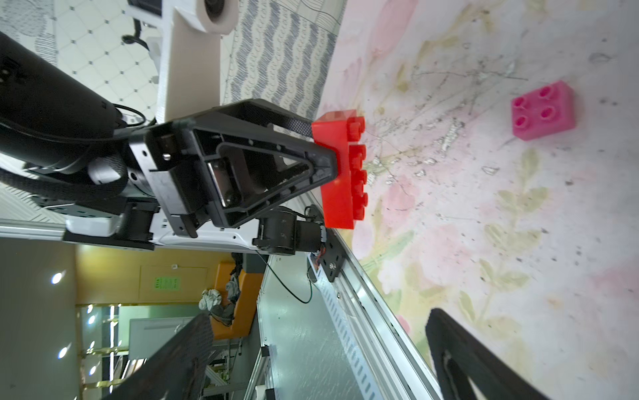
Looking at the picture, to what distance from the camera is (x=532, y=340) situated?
0.578 feet

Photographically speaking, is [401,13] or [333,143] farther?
[401,13]

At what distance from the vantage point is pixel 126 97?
545 mm

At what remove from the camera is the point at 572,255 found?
163 mm

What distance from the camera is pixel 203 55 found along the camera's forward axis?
0.448 feet

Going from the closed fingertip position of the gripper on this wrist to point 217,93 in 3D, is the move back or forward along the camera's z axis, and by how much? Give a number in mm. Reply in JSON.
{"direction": "forward", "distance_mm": 64}

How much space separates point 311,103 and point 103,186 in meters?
0.602

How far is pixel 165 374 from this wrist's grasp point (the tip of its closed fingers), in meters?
0.054

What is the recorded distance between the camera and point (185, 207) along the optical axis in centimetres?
12.9

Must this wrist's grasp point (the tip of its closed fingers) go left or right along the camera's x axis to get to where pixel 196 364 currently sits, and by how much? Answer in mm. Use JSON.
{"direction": "left", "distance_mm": 46}

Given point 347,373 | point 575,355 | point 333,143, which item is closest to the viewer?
point 333,143

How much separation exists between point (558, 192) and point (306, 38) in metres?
0.634

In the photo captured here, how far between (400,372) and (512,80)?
32.7 centimetres

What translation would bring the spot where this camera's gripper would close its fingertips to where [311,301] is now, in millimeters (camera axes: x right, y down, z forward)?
(-13, 177, 421)

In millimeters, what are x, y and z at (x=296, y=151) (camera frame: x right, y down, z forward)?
(-11, -22, 122)

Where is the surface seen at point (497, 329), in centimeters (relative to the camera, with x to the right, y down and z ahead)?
(16.0, 11.1, 19.7)

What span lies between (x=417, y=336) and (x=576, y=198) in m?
0.199

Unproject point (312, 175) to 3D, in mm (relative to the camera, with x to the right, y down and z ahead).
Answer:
(-3, -11, 127)

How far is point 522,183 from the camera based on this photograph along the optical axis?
0.642 ft

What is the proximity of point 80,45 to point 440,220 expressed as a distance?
2.525ft

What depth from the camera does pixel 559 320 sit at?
0.540 feet

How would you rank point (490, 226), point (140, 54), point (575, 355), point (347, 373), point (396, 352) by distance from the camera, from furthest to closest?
point (140, 54) > point (347, 373) > point (396, 352) > point (490, 226) > point (575, 355)

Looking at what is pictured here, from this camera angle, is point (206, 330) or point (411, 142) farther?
point (411, 142)

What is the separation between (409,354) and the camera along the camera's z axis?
0.898 feet

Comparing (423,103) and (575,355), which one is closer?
(575,355)

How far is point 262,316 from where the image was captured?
0.868 metres

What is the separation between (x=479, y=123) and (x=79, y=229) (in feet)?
1.673
